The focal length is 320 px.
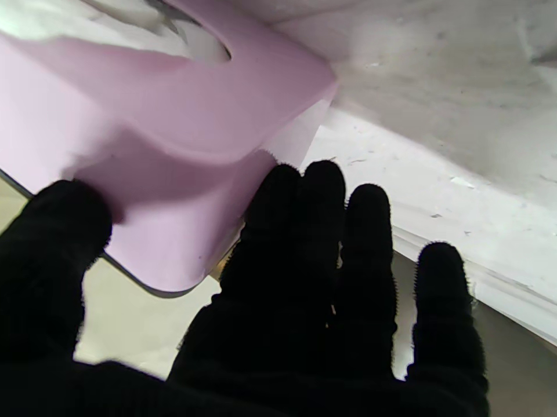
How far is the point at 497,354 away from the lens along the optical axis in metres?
0.373

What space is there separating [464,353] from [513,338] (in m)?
0.364

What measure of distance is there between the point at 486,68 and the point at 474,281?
28.7 centimetres

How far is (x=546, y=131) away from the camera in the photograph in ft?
0.368

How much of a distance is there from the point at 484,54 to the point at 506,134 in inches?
1.52

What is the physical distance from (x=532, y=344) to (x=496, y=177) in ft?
1.101

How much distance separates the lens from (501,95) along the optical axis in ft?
0.362

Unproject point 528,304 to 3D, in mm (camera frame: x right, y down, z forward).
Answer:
(222, 86, 287)

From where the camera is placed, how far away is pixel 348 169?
26.6cm

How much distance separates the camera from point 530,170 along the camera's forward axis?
134 mm

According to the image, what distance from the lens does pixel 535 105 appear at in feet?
0.346

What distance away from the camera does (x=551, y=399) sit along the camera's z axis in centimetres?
35.0

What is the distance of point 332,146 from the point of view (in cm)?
24.2

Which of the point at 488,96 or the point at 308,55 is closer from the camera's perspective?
the point at 488,96

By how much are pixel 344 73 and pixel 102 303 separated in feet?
1.681

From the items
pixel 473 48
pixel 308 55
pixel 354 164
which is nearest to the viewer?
pixel 473 48

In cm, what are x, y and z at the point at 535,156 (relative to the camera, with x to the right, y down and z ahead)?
(9.9, -2.0, 12.5)

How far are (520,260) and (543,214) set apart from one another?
78 mm

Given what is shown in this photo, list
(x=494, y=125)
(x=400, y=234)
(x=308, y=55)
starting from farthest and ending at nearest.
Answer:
(x=400, y=234) > (x=308, y=55) > (x=494, y=125)

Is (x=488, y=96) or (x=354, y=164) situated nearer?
(x=488, y=96)

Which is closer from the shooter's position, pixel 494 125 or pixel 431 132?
pixel 494 125

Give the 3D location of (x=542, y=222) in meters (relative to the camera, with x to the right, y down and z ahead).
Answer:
(0.132, 0.007, 0.162)

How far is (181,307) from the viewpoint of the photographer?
1.543 ft
